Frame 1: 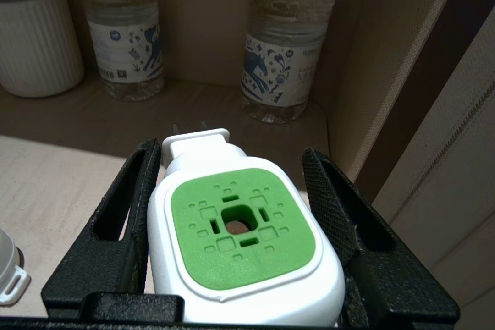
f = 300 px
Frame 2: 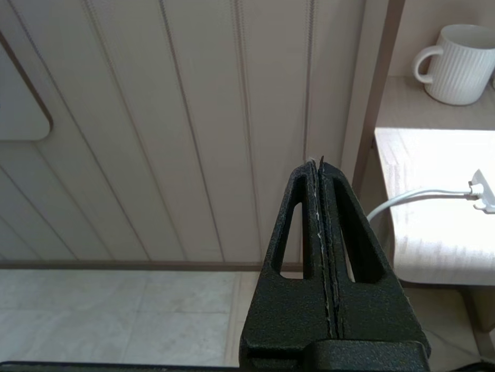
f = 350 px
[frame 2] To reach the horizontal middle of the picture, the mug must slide left.
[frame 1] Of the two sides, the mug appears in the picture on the left.
